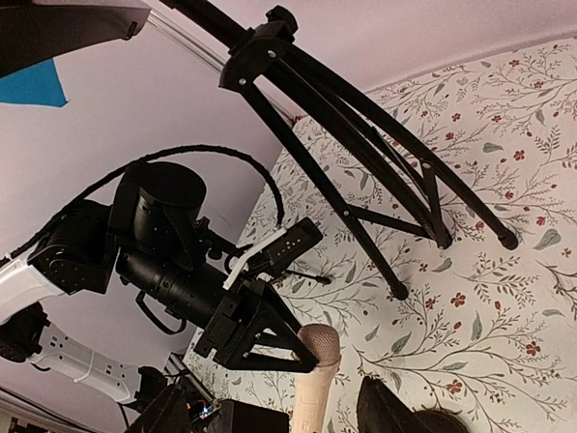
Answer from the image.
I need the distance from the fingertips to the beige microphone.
About 20.9 cm.
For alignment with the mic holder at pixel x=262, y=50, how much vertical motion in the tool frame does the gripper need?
Looks like 11.2 cm up.
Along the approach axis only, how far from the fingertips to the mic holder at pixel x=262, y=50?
17.0 cm forward.
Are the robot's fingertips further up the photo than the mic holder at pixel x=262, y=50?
No.
